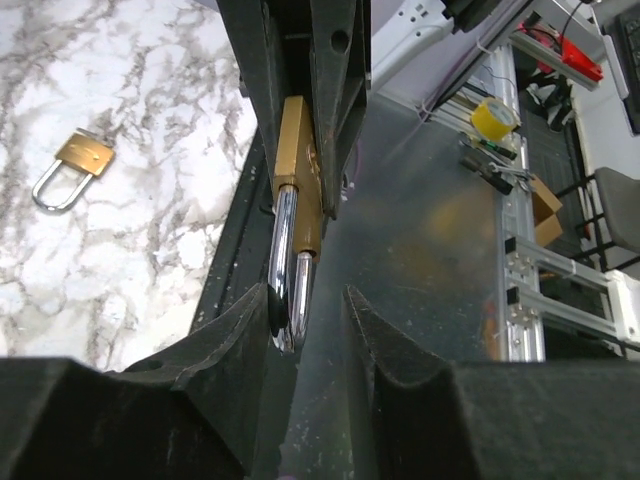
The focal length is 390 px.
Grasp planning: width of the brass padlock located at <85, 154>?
5 cm.
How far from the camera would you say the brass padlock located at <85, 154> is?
52 cm.
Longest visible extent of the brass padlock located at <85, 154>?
11 cm.
